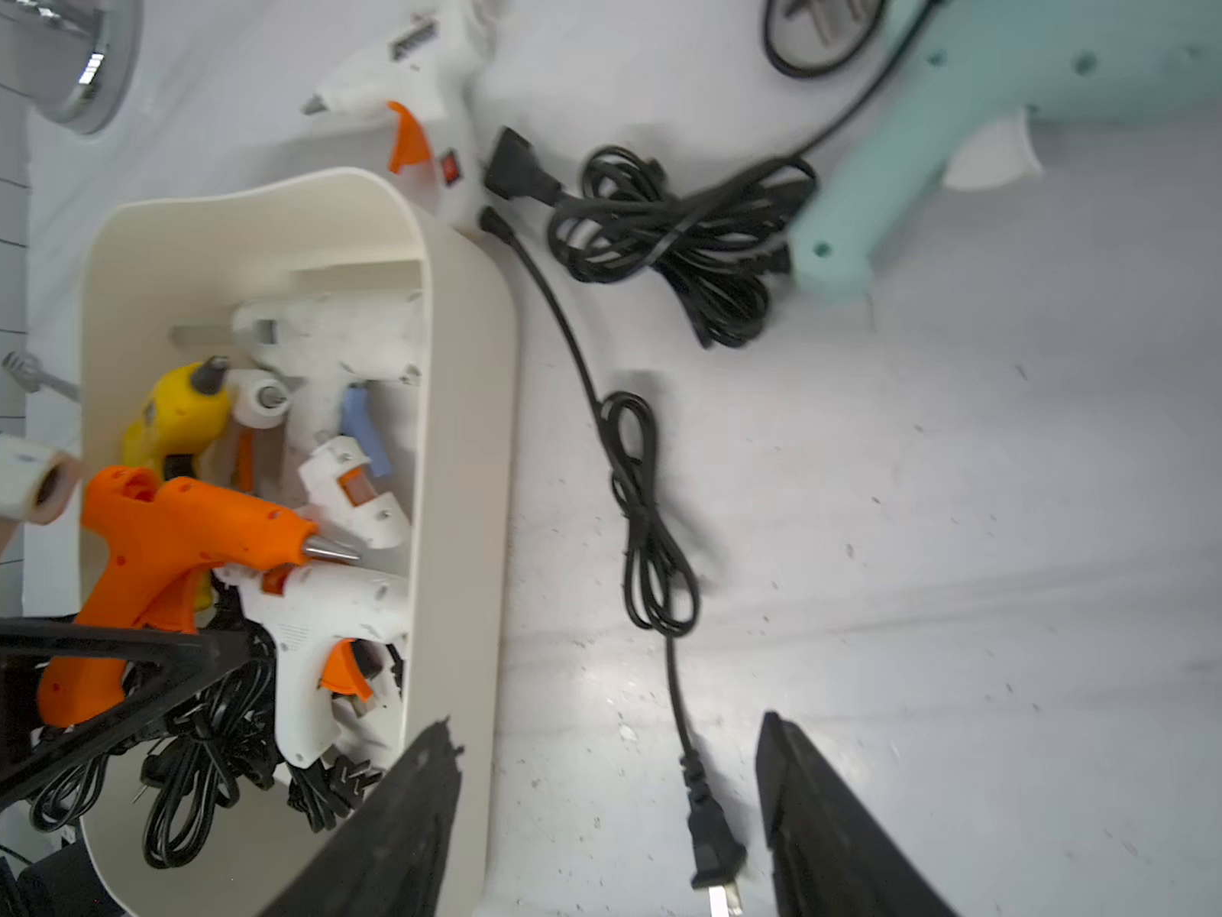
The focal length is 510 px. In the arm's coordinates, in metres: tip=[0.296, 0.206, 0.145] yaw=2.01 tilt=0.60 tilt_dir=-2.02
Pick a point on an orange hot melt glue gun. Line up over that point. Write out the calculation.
Orange hot melt glue gun: pixel (184, 526)
Spot straight below the gripper: (740, 584)
Gap right in the image ≈ -0.218 m
Gap up in the image ≈ 0.021 m
Image right, in the arm's axes = (cos(yaw), sin(yaw)) = (cos(2.01), sin(2.01)) = (-0.425, 0.905)
Image up, in the arm's axes = (-sin(yaw), cos(yaw)) = (-0.905, -0.425)
Move = gap right · image right + gap up · image up = -0.218 · (-0.425, 0.905) + 0.021 · (-0.905, -0.425) = (0.074, -0.206) m
Target = tip + move = (0.296, 0.206) + (0.074, -0.206) = (0.370, 0.000) m
Length of the move = √(0.074² + (-0.206)²) = 0.219 m
Already lined up (within 0.02 m)? 0.219 ≥ 0.02, so no
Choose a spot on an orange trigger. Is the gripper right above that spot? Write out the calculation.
Orange trigger: pixel (413, 150)
Spot straight below the gripper: (740, 584)
Gap right in the image ≈ -0.162 m
Gap up in the image ≈ 0.196 m
Image right, in the arm's axes = (cos(yaw), sin(yaw)) = (cos(2.01), sin(2.01)) = (-0.425, 0.905)
Image up, in the arm's axes = (-sin(yaw), cos(yaw)) = (-0.905, -0.425)
Move = gap right · image right + gap up · image up = -0.162 · (-0.425, 0.905) + 0.196 · (-0.905, -0.425) = (-0.109, -0.230) m
Target = tip + move = (0.296, 0.206) + (-0.109, -0.230) = (0.187, -0.024) m
Length of the move = √((-0.109)² + (-0.230)²) = 0.255 m
Lined up (within 0.02 m)? 0.255 ≥ 0.02, so no
